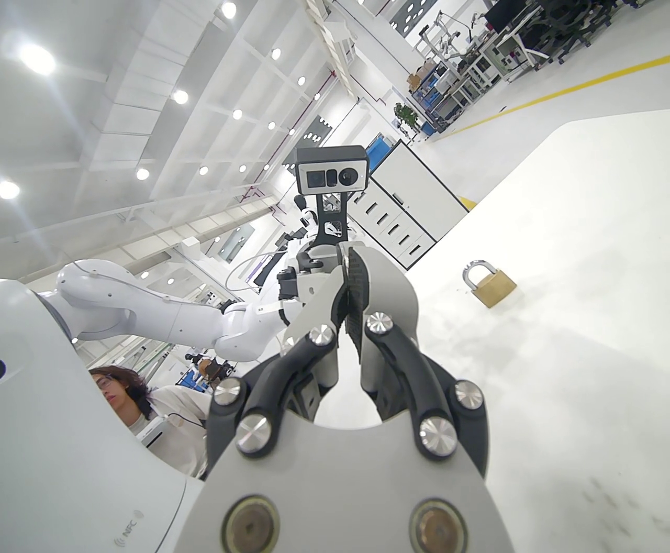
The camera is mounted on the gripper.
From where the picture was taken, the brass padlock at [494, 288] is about 0.31 m away.
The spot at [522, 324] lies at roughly 0.27 m from the camera.
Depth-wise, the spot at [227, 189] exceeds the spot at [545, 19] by 2.87 m.
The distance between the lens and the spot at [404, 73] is 4.84 m.
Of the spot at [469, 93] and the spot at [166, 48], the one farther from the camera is the spot at [469, 93].
